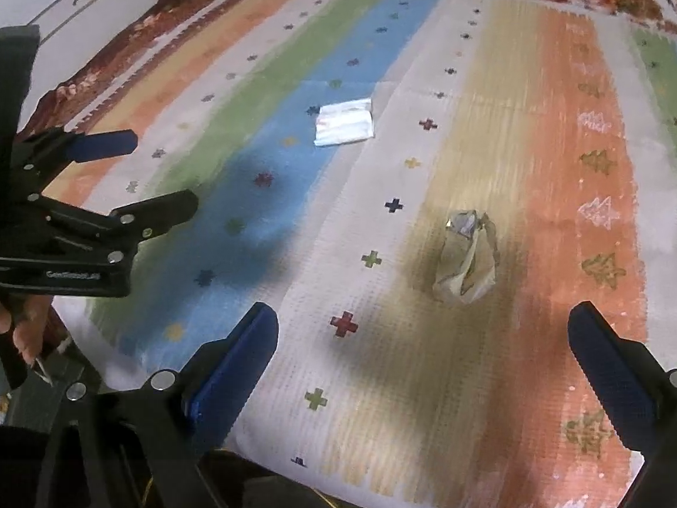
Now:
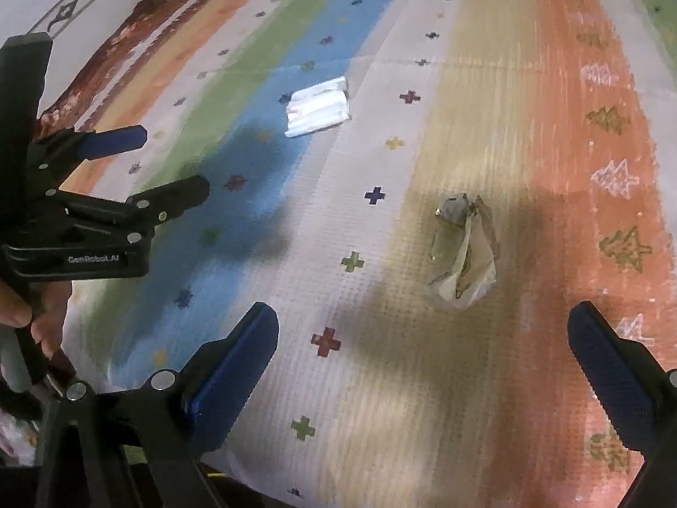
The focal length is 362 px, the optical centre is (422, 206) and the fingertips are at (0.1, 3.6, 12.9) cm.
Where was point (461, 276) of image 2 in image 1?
[466, 277]
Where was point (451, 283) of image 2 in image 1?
[457, 282]
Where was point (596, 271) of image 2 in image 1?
[577, 285]
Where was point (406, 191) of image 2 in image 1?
[421, 205]
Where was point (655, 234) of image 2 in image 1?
[630, 261]
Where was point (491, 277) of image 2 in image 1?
[491, 280]
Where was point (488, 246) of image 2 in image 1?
[491, 254]
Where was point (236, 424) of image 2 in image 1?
[240, 415]
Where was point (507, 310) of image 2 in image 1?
[501, 309]
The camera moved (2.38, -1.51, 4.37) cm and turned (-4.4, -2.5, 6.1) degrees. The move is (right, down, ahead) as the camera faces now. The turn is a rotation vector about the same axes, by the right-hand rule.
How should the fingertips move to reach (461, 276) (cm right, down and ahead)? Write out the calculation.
Match in image 1: (466, 277)
Lens distortion: small
Corrected for the turn = (466, 277) rotated by (4.4, 2.5, -6.1) degrees = (487, 243)
Shift in y = 243 - 276 = -33 px
Pixels from centre = 243 - 206 = 37 px
Depth = (focal length * move down - pixels from centre * move ahead) / shift = (362 * (-1.51) - 37 * 4.37) / (-33) = (-546.62 - 161.69) / (-33) = -708.31 / (-33) = 21.5 cm
Right of the camera = (x - centre x) * depth / focal length = (461 - 422) * 21.5 / 362 = 2.3 cm
Down from the camera = (y - centre y) * depth / focal length = (276 - 206) * 21.5 / 362 = 4.2 cm
Offset = (right, down, depth) - fingertips = (2.3, 4.2, 21.5) - (0.1, 3.6, 12.9) = (2.2, 0.6, 8.6) cm
Between the fingers? no
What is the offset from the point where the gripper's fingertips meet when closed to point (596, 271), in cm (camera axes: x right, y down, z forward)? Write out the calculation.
Match in image 1: (577, 285)
Lens distortion: significant, but it mostly cancels in the depth
Corrected for the turn = (577, 285) rotated by (4.4, 2.5, -6.1) degrees = (600, 240)
Shift in y = 240 - 271 = -31 px
Pixels from centre = 240 - 206 = 34 px
Depth = (focal length * move down - pixels from centre * move ahead) / shift = (362 * (-1.51) - 34 * 4.37) / (-31) = (-546.62 - 148.58) / (-31) = -695.2 / (-31) = 22.4 cm
Right of the camera ~ 11.9 cm
Down from the camera ~ 4.4 cm
Offset = (right, down, depth) - fingertips = (11.9, 4.4, 22.4) - (0.1, 3.6, 12.9) = (11.8, 0.8, 9.5) cm
Between the fingers? no
